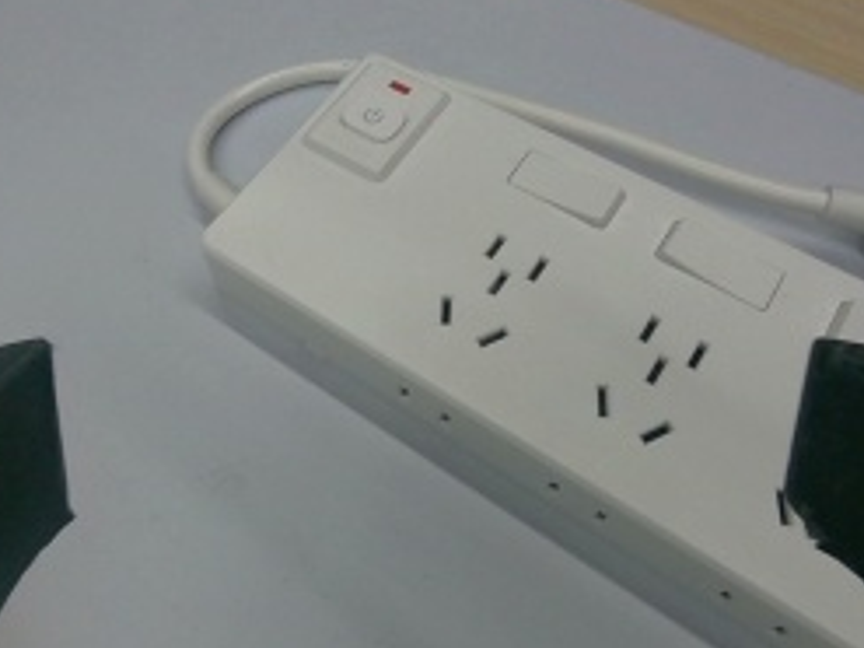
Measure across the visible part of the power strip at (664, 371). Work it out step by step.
Actual size: about 9.4 cm
Endpoints: (580, 550), (734, 224)
Size in pixels = sqrt((734 - 580)^2 + (550 - 224)^2) = 361 px
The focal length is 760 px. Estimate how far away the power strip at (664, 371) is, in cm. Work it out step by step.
Depth = focal length * actual size / size in pixels = 760 * 9.4 / 361 = 19.8 cm
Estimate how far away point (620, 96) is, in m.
0.255
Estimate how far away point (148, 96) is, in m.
0.271
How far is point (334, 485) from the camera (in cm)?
20.2
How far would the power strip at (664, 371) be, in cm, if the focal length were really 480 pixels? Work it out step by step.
Depth = focal length * actual size / size in pixels = 480 * 9.4 / 361 = 12.5 cm
